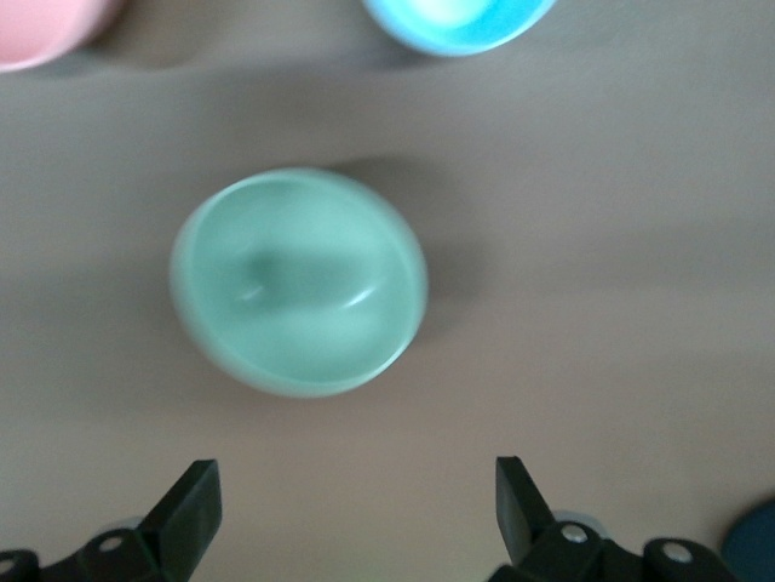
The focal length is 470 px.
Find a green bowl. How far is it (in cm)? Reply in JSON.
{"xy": [299, 279], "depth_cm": 30.7}
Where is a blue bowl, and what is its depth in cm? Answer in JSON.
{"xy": [434, 27], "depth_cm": 23.0}
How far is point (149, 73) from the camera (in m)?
0.257
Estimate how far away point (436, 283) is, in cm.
30.7
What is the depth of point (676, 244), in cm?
28.4
